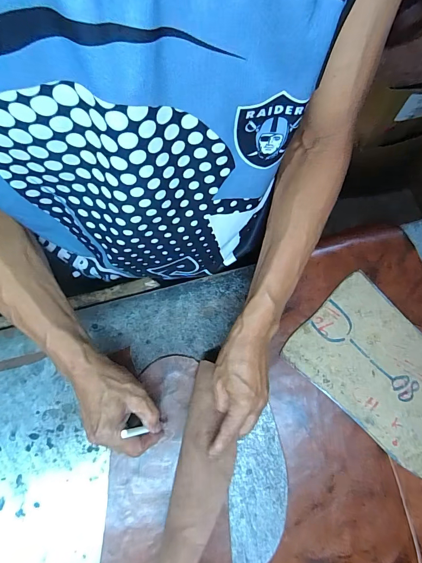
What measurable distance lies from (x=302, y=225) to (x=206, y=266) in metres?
0.137

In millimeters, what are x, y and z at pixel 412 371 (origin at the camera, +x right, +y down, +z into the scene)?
(278, 122, 437)

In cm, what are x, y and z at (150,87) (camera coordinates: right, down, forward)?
(-3.4, -11.2, 18.8)

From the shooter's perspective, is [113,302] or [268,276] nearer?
[268,276]

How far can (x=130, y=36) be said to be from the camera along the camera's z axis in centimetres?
16.2

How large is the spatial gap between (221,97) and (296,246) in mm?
186

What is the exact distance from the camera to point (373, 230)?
1.553ft

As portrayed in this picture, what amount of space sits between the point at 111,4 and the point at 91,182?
134mm

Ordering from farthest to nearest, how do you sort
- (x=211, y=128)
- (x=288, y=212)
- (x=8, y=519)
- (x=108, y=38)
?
(x=8, y=519)
(x=288, y=212)
(x=211, y=128)
(x=108, y=38)

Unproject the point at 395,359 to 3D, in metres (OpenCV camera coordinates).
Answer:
(0.257, 0.107, 0.441)

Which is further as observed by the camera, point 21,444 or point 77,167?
point 21,444

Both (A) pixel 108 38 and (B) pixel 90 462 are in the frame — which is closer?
(A) pixel 108 38

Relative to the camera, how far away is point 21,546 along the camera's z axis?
435mm

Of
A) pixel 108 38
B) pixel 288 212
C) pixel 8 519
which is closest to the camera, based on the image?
pixel 108 38

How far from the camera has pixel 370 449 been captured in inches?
16.91

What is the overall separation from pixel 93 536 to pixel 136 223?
0.404 m

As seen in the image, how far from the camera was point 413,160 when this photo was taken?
130.9 centimetres

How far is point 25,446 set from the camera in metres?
0.452

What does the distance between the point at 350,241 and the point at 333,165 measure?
0.178 metres

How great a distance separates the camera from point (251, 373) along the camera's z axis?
0.368 m

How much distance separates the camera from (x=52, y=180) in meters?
0.266

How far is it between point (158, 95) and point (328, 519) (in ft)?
1.657

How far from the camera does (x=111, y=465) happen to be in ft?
1.461
